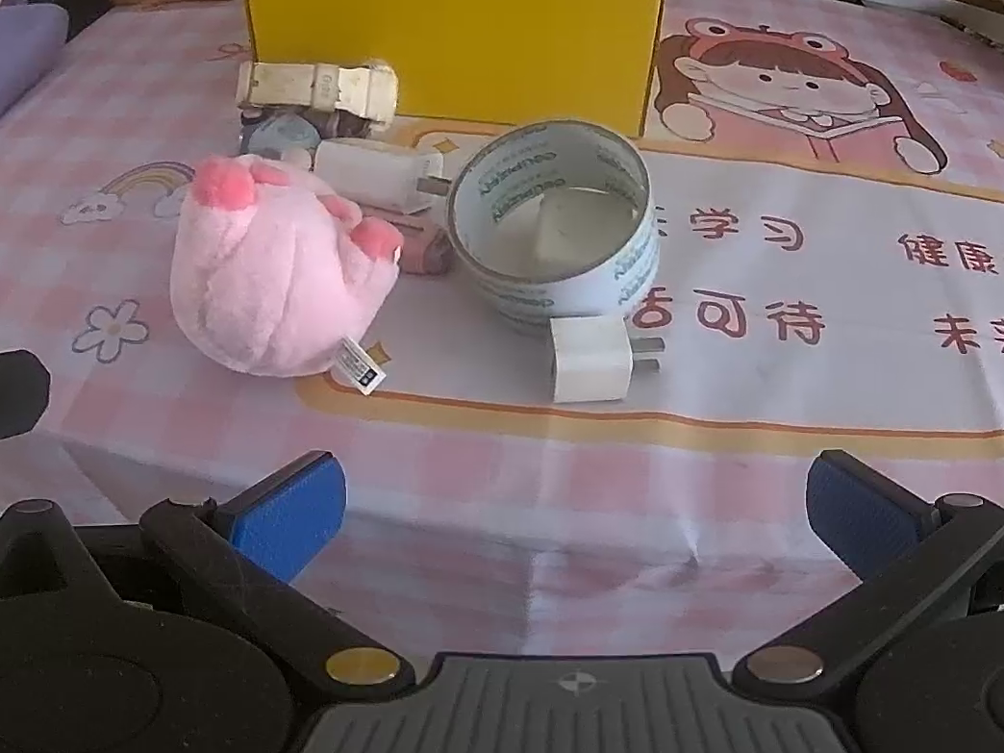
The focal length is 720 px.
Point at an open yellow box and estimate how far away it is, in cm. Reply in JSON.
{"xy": [453, 30], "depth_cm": 37.0}
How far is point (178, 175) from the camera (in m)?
0.358
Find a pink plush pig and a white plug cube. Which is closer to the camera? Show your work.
Pink plush pig: at (273, 272), depth ≈ 22.5 cm
White plug cube: at (590, 361), depth ≈ 25.8 cm
Depths: 22.5 < 25.8
Answer: pink plush pig
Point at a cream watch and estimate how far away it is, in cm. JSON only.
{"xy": [317, 87], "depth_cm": 33.0}
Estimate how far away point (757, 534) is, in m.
0.237
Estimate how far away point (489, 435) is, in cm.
25.9
